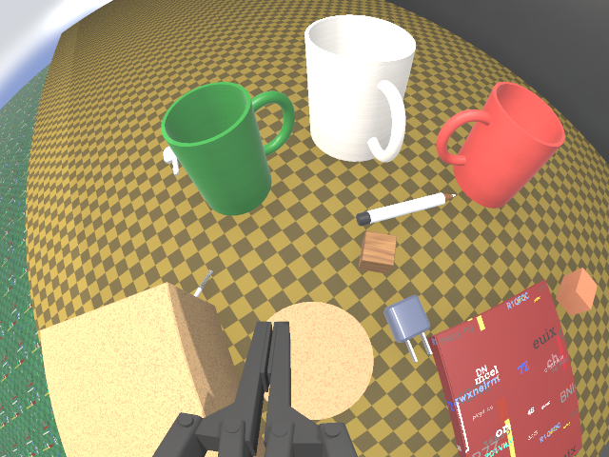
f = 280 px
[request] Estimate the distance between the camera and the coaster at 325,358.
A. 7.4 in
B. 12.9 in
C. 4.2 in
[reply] A. 7.4 in
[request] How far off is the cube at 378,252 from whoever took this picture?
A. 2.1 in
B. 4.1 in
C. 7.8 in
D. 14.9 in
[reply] C. 7.8 in
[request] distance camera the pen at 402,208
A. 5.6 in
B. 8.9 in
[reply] B. 8.9 in
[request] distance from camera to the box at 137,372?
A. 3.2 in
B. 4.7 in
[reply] B. 4.7 in
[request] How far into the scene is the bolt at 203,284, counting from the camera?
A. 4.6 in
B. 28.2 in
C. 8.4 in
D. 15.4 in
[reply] C. 8.4 in
